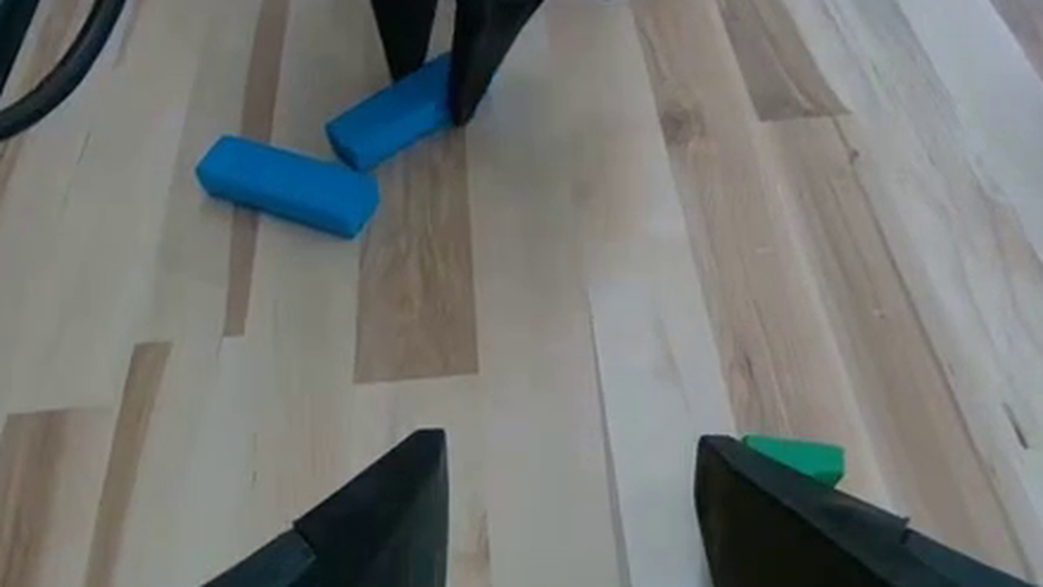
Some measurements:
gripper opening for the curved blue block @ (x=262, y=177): 3 cm.
